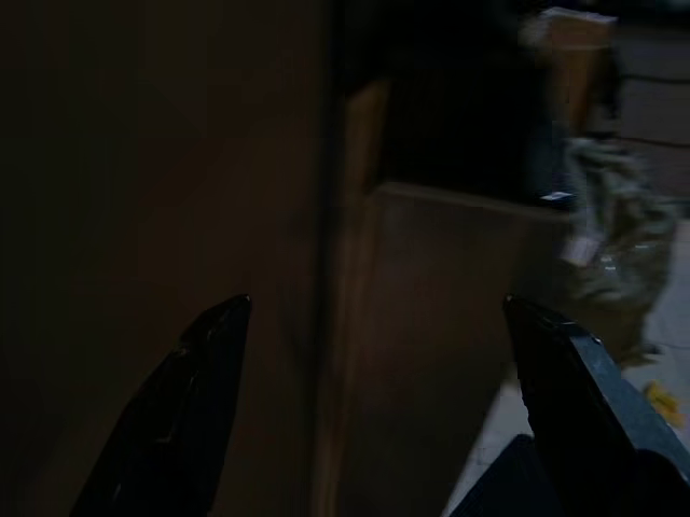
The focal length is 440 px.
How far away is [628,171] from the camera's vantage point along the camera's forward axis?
102.1 cm

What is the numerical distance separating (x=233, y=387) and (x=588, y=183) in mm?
1139

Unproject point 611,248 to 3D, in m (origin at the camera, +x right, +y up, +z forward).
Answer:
(0.608, 0.022, 0.991)

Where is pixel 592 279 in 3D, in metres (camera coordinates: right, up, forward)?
(0.552, -0.049, 0.972)

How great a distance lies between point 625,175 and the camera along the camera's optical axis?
101.9cm

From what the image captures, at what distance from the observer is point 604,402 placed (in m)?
0.070

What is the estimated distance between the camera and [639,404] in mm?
71

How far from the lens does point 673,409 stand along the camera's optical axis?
1.002 m

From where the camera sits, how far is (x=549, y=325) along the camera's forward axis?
0.089 meters

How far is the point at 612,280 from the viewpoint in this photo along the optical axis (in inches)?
38.47

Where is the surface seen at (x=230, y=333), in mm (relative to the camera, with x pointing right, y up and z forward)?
(-25, -16, 93)

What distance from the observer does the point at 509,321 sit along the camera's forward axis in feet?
0.359

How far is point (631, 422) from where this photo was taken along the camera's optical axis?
6.7 centimetres
